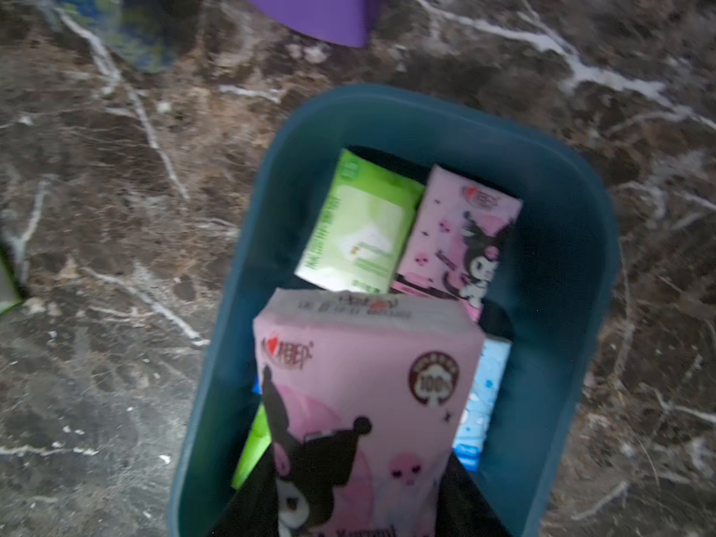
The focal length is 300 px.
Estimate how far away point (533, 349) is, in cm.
16.5
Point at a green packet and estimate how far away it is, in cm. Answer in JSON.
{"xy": [354, 249], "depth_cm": 16.6}
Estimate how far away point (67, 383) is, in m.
0.21
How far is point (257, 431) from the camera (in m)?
0.18
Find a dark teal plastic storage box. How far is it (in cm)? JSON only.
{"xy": [553, 280], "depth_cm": 16.1}
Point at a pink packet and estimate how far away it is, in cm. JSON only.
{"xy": [368, 362], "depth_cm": 6.3}
